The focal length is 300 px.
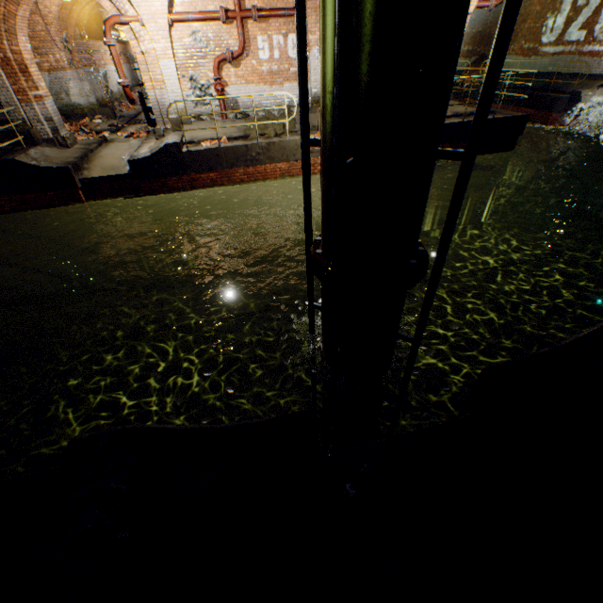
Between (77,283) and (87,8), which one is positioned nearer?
(77,283)

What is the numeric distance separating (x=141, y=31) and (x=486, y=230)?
1511cm

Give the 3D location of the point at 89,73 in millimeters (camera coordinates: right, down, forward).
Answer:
(-10858, -11680, 15477)

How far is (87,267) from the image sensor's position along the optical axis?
1115cm

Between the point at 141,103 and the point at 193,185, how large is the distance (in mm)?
4818

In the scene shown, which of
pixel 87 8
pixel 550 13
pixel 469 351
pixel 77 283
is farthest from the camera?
pixel 550 13

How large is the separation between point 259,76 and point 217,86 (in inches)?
63.0

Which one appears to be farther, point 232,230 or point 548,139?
point 548,139

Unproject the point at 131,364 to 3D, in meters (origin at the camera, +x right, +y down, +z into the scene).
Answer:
(-5.56, 2.05, 9.85)

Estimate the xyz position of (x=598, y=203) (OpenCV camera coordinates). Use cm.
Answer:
(1355, -449, 1374)

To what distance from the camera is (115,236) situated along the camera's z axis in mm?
10906

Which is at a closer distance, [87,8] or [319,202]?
[319,202]

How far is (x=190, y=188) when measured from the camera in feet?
33.8

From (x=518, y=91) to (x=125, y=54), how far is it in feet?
87.1

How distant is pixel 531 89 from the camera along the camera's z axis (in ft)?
54.1

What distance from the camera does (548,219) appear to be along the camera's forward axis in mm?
15086

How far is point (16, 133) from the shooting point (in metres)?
10.0

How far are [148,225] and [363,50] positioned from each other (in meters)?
10.8

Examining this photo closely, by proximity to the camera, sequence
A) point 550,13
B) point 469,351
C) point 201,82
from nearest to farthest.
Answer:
point 469,351 → point 201,82 → point 550,13

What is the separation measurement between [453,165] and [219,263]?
10.2 metres

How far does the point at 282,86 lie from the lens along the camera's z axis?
432 inches

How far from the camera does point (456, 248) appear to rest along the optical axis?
1337cm

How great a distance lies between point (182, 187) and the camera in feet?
33.6
